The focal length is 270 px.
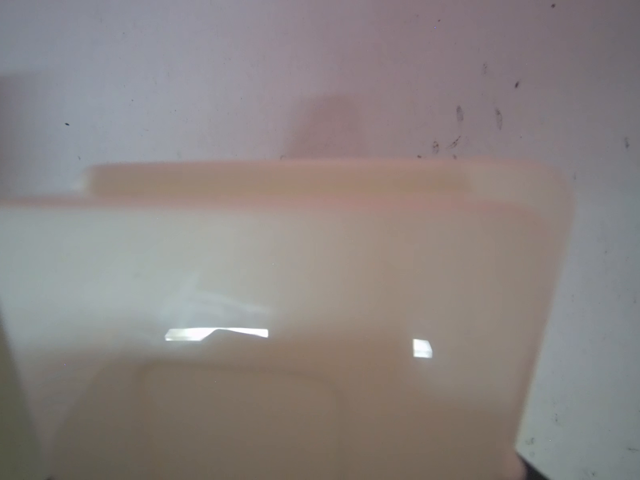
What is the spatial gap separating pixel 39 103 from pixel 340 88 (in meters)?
0.24

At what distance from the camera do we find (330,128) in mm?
191

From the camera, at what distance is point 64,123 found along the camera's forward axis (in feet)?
0.64

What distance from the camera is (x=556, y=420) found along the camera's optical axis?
0.642 feet

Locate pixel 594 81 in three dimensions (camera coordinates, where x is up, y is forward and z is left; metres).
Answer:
(0.095, 0.185, -0.175)

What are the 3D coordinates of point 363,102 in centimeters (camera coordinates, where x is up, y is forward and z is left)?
(9.0, 19.0, -2.9)

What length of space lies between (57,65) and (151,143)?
9.8 cm

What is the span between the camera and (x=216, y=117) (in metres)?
0.19

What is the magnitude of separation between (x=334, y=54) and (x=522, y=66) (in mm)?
123

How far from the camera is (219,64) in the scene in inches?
7.51

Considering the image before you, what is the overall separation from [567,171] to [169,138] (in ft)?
0.91

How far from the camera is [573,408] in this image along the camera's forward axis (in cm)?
19.5

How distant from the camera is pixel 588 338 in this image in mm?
192

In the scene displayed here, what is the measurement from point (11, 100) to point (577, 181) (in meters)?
0.42

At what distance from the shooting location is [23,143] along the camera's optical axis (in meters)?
0.20

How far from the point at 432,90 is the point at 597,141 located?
10.9 cm

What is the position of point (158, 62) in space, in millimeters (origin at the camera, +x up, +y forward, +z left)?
(124, 192, 122)

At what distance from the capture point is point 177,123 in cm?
19.3
